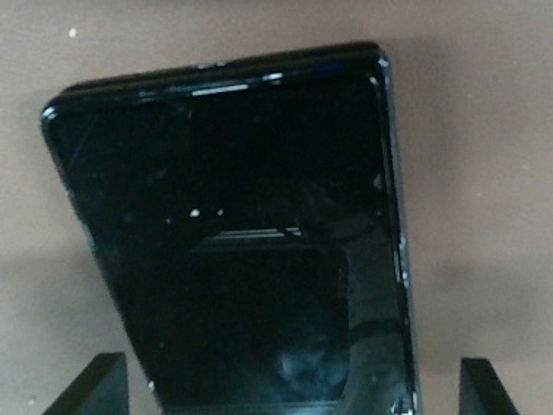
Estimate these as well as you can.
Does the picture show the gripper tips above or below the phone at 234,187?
Below.
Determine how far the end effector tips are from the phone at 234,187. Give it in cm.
7.0 centimetres.
